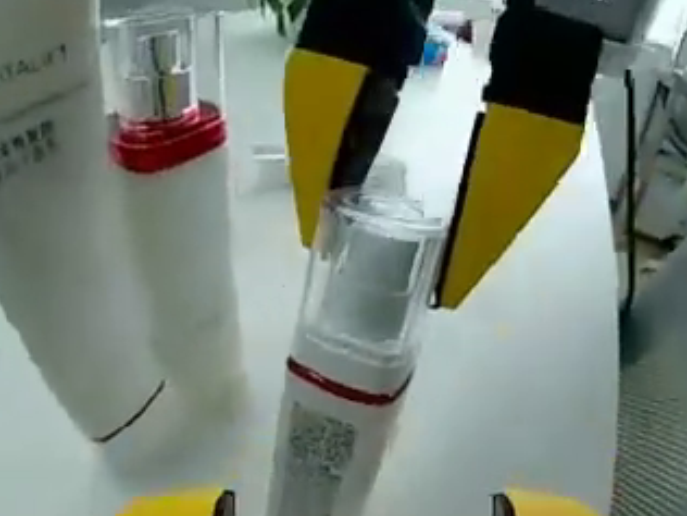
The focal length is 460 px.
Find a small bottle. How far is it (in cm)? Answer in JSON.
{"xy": [377, 253], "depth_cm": 9.1}
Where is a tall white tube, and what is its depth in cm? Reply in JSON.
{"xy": [33, 64], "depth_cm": 7.7}
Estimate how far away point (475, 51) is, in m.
1.041
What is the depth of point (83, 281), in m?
0.115
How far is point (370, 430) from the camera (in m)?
0.107
